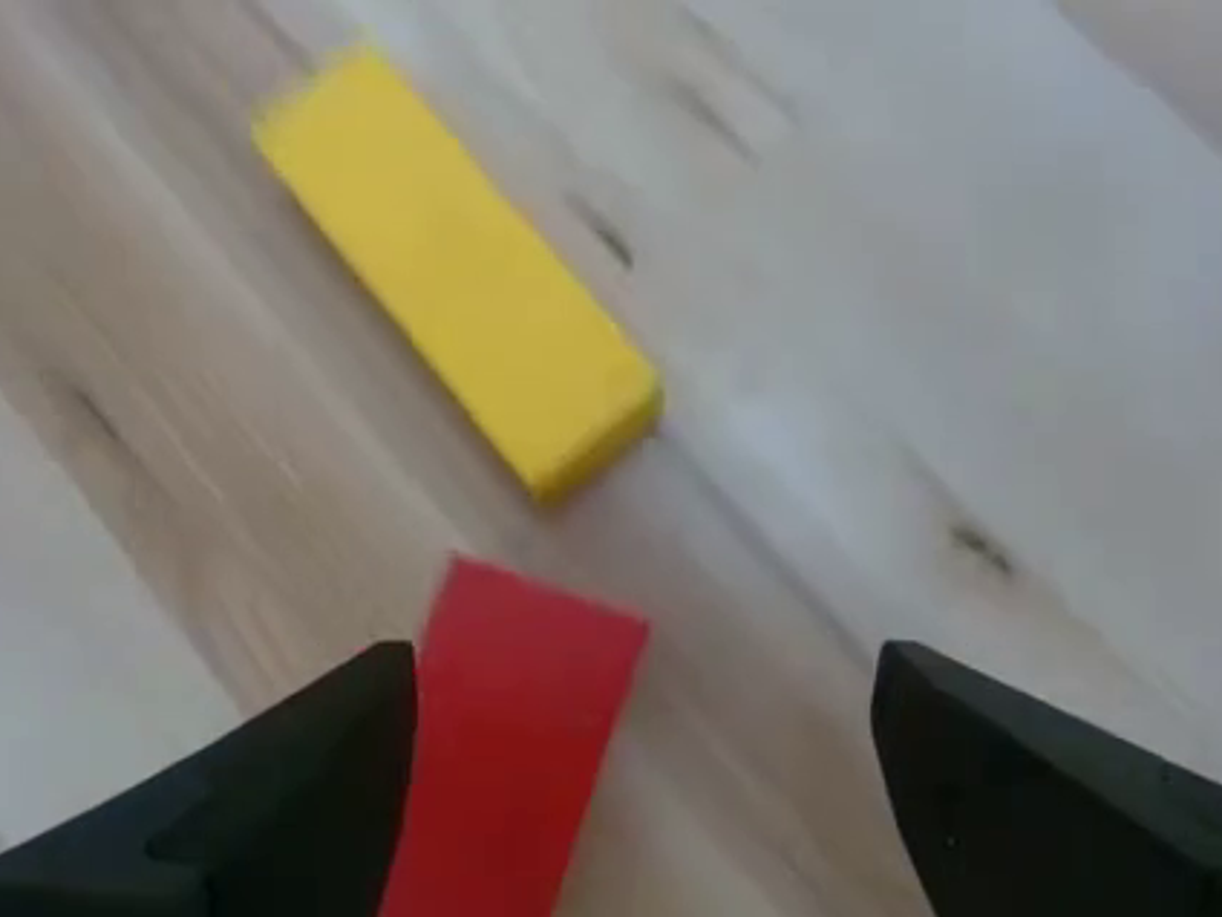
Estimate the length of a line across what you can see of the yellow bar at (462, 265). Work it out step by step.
Real span ≈ 2.5 cm
Edges: (393, 321), (524, 217)
Span in the image = √((524 - 393)² + (321 - 217)²) = 167 px
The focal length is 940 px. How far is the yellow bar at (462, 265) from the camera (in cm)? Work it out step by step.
Depth = focal length · real span / span in the image = 940 · 2.5 / 167 = 14.1 cm
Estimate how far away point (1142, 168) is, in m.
0.146
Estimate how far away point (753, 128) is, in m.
0.153
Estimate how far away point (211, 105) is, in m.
0.166
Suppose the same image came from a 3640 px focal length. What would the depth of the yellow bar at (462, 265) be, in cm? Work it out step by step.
Depth = focal length · real span / span in the image = 3640 · 2.5 / 167 = 54.5 cm
